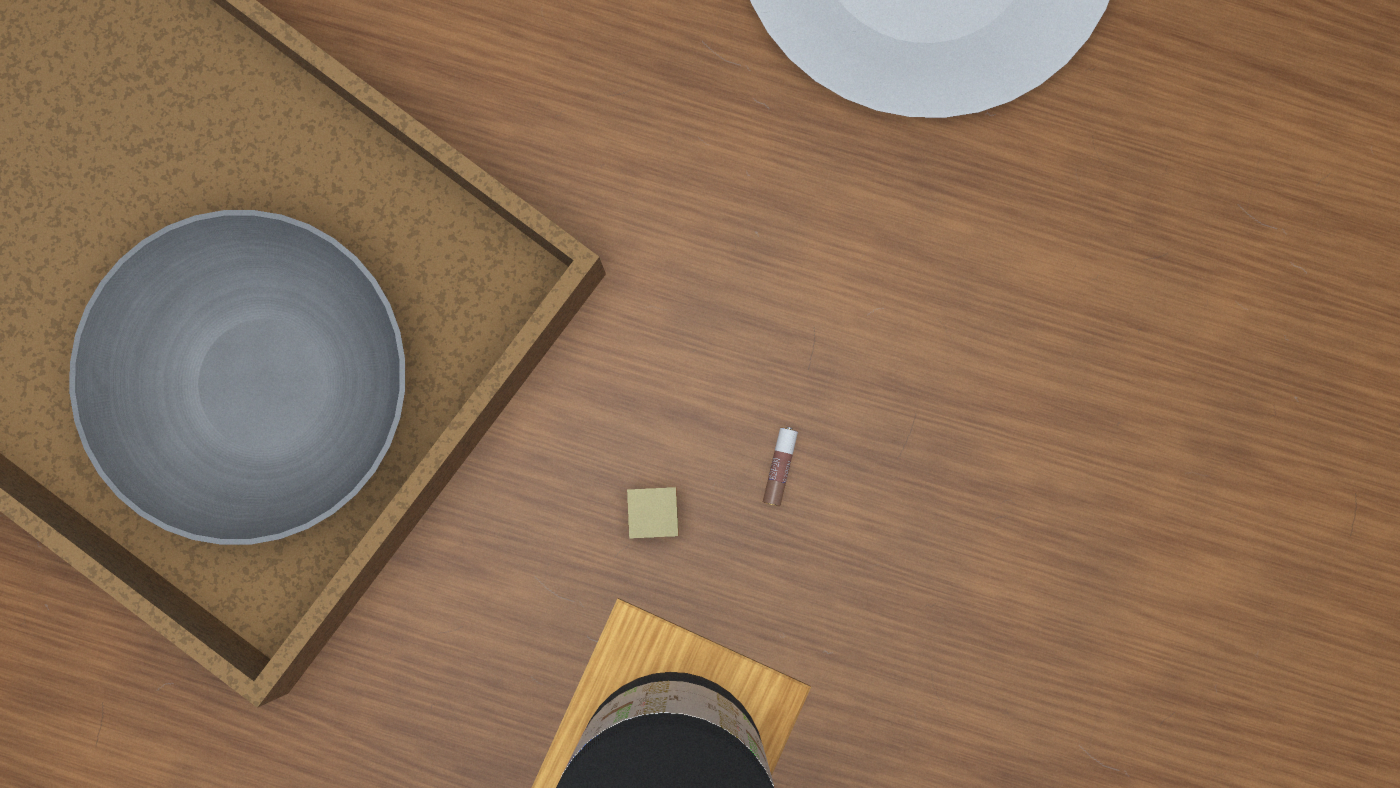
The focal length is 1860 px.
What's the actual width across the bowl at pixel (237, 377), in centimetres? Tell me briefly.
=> Approximately 17.9cm.
